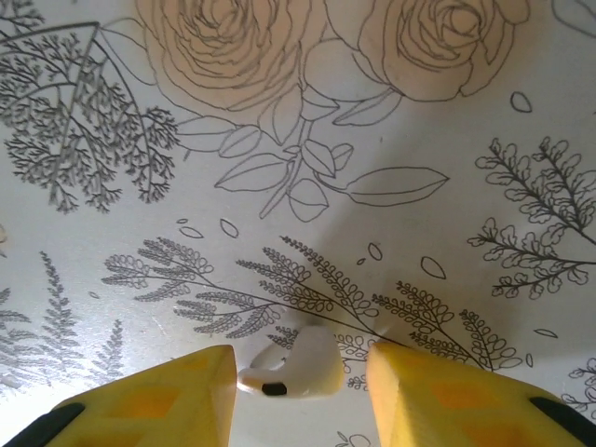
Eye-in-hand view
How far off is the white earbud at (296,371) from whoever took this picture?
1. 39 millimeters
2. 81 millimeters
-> 2. 81 millimeters
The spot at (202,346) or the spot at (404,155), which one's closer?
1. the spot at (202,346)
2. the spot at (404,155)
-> 2. the spot at (404,155)
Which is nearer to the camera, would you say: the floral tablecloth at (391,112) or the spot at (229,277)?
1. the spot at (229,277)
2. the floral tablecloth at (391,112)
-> 2. the floral tablecloth at (391,112)
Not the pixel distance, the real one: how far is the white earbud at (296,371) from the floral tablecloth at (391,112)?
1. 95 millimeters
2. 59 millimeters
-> 2. 59 millimeters
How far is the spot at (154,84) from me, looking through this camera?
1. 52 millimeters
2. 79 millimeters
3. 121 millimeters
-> 2. 79 millimeters
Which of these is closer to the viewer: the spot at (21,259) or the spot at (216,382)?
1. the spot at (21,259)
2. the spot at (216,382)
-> 2. the spot at (216,382)
